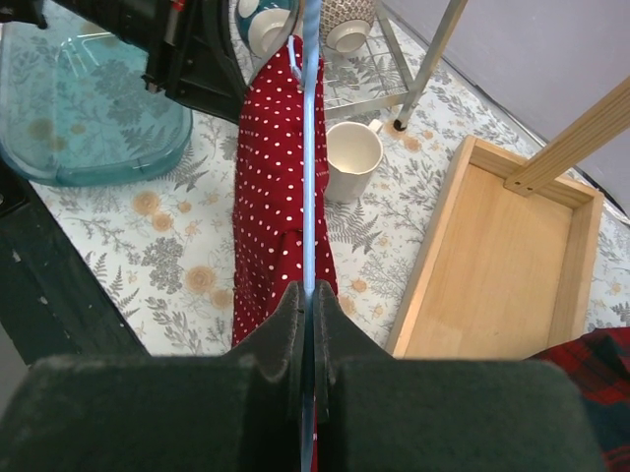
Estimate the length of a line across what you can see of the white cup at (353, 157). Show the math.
Physical size ≈ 11.4 cm
Endpoints: (352, 201), (355, 123)
Apparent size = √((355 - 352)² + (201 - 123)²) = 78 px
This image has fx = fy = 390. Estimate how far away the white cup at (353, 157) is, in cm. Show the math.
Depth = focal length · physical size / apparent size = 390 · 11.4 / 78 = 57.0 cm
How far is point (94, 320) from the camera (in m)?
0.51
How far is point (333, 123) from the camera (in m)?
0.66
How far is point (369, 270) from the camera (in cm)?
57.6
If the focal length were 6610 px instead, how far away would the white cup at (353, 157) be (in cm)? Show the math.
Depth = focal length · physical size / apparent size = 6610 · 11.4 / 78 = 966.1 cm
